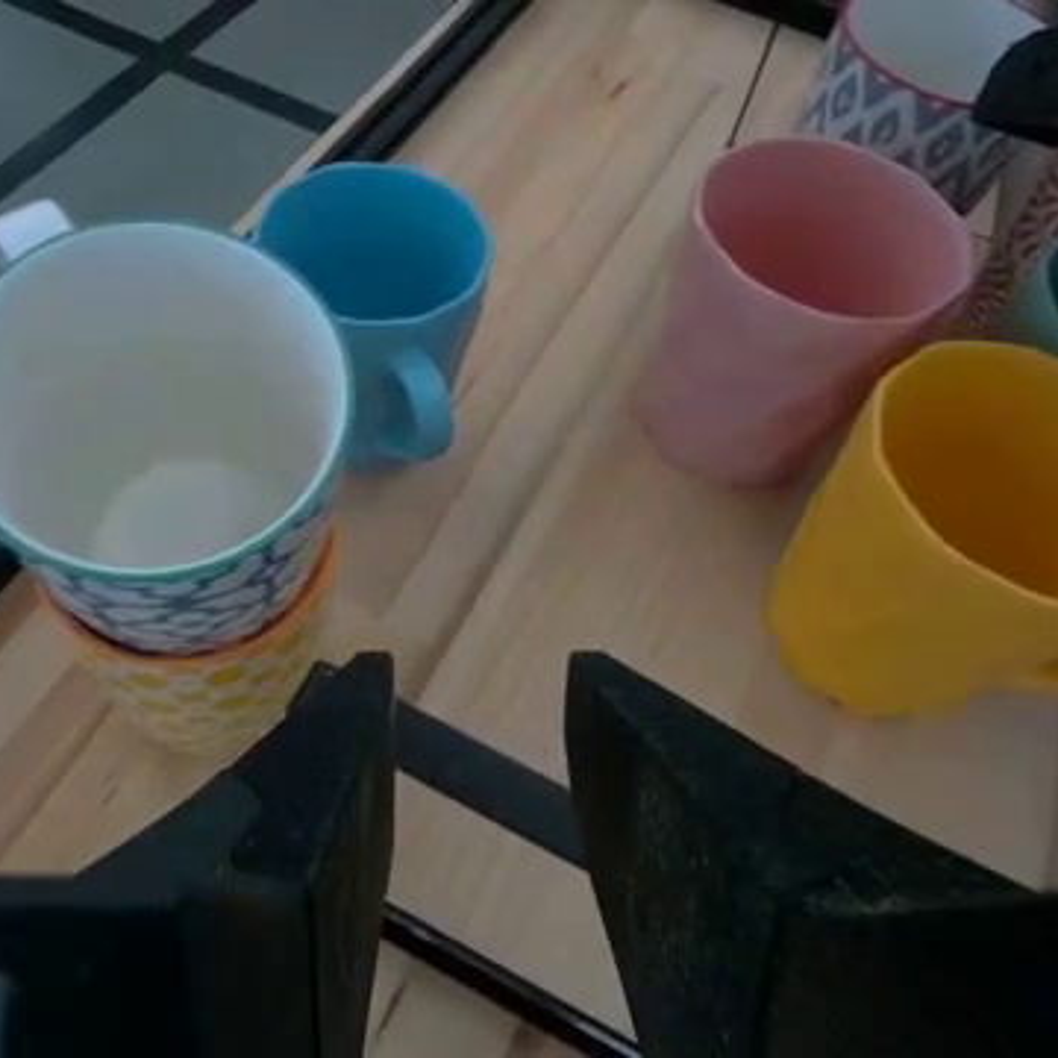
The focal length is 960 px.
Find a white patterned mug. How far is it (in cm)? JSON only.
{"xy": [145, 442], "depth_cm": 25.0}
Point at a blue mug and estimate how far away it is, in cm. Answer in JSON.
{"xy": [380, 280], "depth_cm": 38.7}
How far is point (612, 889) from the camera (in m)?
0.091
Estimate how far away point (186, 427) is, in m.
0.250
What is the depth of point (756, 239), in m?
0.346
